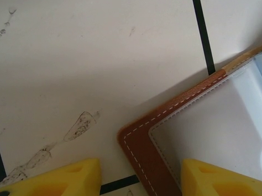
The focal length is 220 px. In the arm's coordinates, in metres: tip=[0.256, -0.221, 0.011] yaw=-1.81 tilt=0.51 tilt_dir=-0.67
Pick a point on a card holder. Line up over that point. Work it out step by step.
Card holder: pixel (142, 148)
Going straight down, the gripper lands at: (139, 165)
Error right in the image ≈ 0.002 m
Error up in the image ≈ 0.008 m
Image right, in the arm's axes = (cos(yaw), sin(yaw)) = (cos(-1.81), sin(-1.81)) = (-0.237, -0.972)
Image up, in the arm's axes = (-sin(yaw), cos(yaw)) = (0.972, -0.237)
Move = error right × image right + error up × image up = 0.002 × (-0.237, -0.972) + 0.008 × (0.972, -0.237) = (0.007, -0.004) m
Goal = tip + move = (0.256, -0.221) + (0.007, -0.004) = (0.263, -0.225) m
Distance to move = √(0.007² + (-0.004)²) = 0.008 m
Lined up before moving (within 0.02 m)? 0.008 < 0.02, so yes
